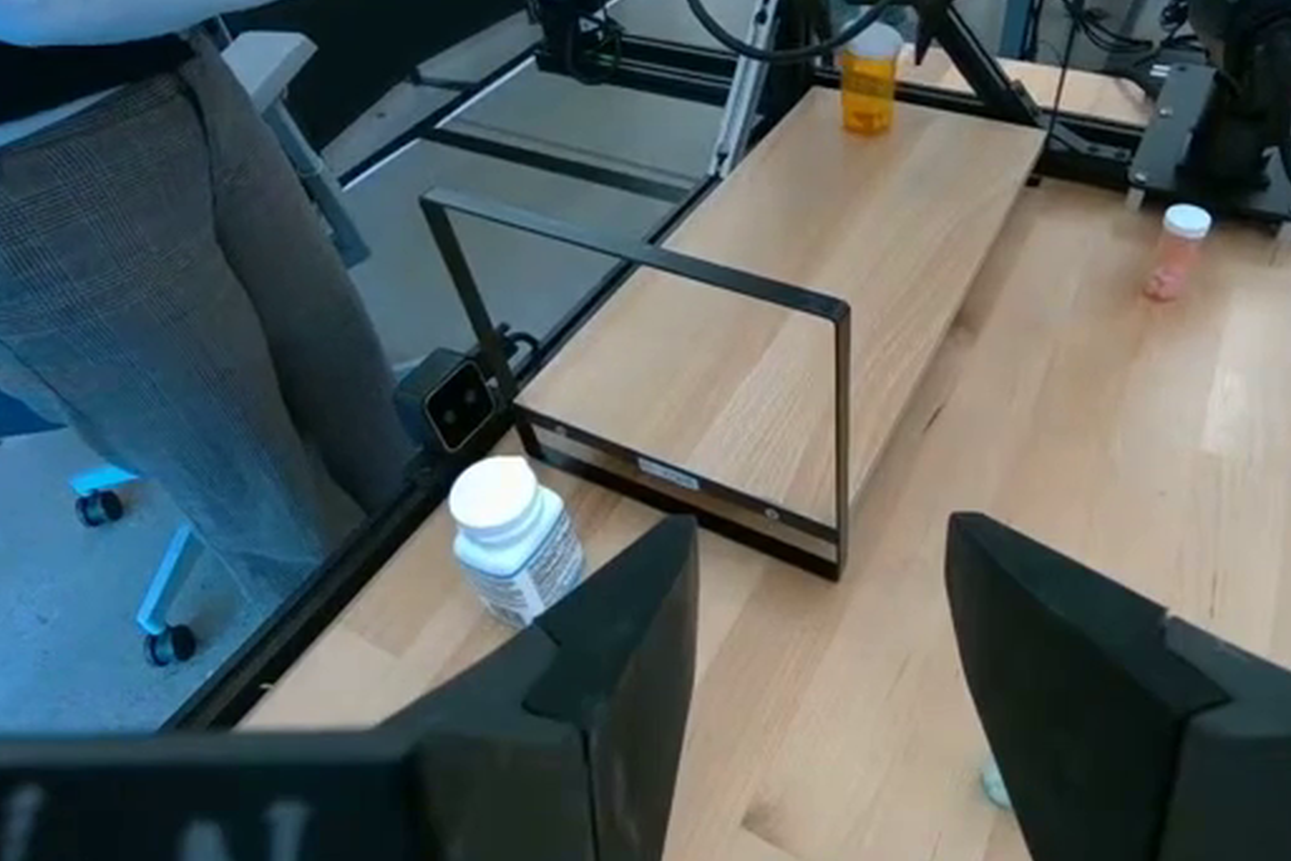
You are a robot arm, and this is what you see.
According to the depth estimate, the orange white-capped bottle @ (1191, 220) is 0.511 meters from the camera.
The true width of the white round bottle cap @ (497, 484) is 0.038 meters.
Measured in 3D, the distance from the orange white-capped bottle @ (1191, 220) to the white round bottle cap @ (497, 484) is 0.445 meters.
